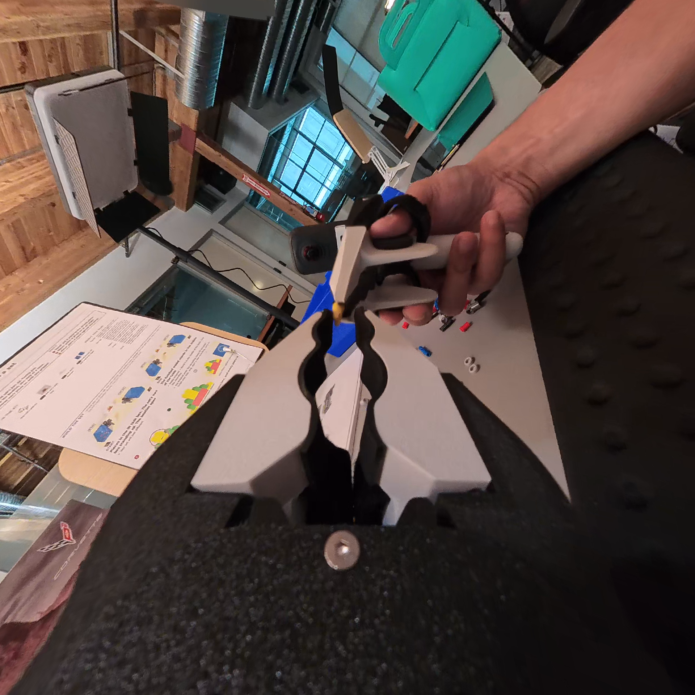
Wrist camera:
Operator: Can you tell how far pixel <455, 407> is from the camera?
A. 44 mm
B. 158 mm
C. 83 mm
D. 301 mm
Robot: C.
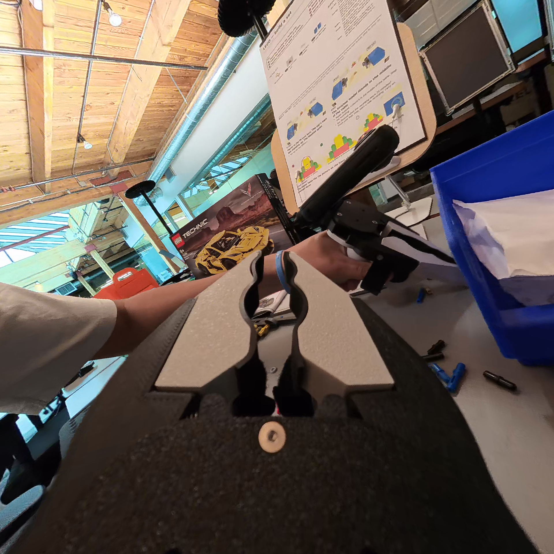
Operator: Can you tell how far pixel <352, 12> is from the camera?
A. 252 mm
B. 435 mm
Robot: B.
